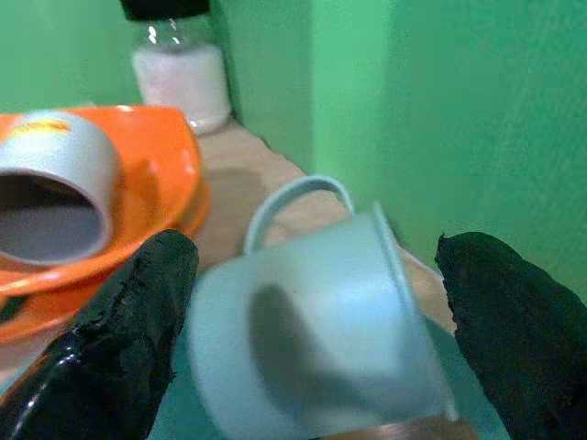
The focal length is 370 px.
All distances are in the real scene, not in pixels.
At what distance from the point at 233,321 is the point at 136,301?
0.200ft

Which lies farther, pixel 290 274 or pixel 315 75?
pixel 315 75

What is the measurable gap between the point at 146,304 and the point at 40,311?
0.638 ft

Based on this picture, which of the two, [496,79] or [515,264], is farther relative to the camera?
[496,79]

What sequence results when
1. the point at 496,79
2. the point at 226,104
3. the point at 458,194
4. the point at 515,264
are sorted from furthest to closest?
the point at 226,104 → the point at 458,194 → the point at 496,79 → the point at 515,264

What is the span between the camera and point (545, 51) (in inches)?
5.15

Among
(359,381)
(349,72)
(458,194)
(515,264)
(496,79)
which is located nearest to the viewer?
(515,264)

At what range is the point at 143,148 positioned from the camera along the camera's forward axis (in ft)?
0.96

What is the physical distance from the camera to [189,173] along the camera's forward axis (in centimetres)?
25.6

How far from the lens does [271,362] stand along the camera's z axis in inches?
4.73

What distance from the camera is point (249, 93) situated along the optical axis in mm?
381

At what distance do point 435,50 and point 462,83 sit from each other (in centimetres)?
2.1

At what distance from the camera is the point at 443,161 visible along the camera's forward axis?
18.6 centimetres

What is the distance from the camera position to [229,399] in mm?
121

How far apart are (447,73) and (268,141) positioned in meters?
0.23

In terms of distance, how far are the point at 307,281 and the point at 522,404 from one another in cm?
6.8

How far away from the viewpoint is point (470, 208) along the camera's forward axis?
180mm

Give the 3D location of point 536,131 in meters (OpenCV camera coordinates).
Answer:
(0.093, -0.033, 0.142)

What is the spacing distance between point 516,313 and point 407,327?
0.05 m

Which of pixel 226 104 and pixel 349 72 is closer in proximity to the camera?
pixel 349 72

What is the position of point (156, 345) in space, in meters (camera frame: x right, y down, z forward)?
(-0.028, 0.026, 0.074)

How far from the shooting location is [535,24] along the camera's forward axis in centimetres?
13.1

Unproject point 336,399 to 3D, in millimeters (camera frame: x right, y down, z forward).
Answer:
(13, 57, 117)
